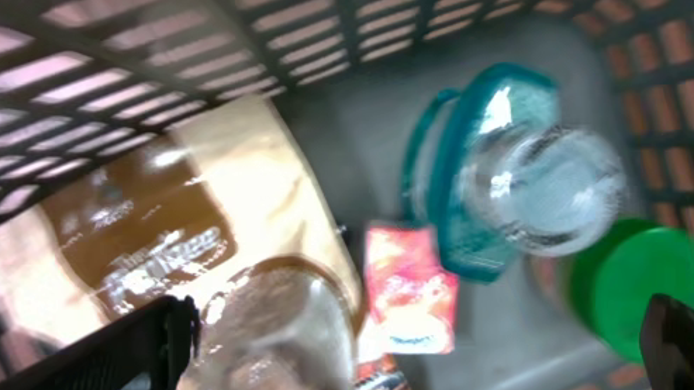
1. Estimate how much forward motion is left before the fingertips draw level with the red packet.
Approximately 12.2 cm.
